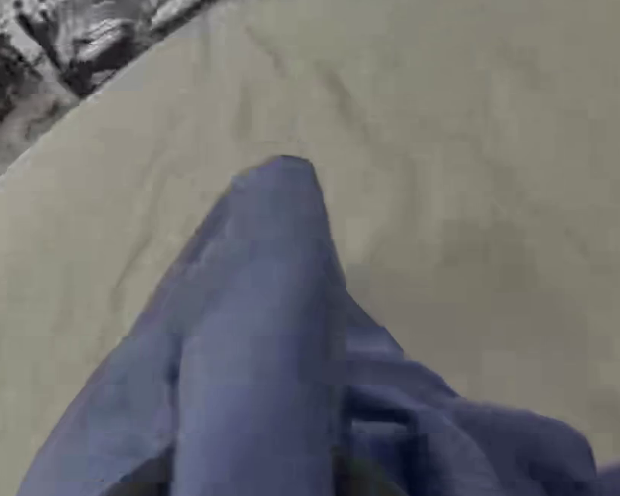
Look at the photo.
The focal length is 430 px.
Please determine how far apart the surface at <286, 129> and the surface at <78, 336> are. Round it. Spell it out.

Twenty-two centimetres.

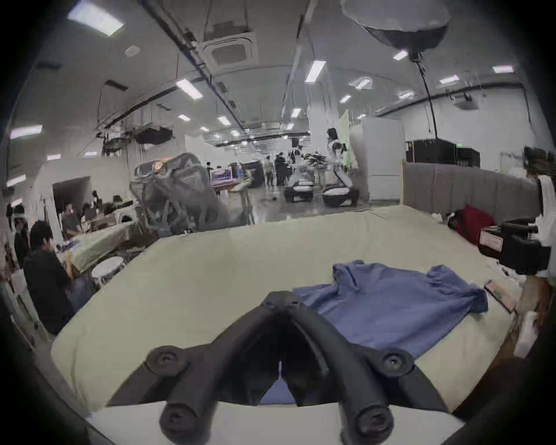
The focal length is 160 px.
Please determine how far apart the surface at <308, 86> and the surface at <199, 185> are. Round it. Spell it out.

Six hundred thirty-five centimetres.

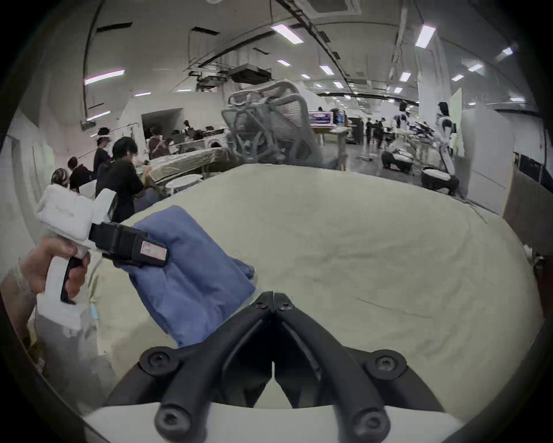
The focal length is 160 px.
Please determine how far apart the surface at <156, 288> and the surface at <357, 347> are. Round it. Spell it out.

Twenty-eight centimetres.

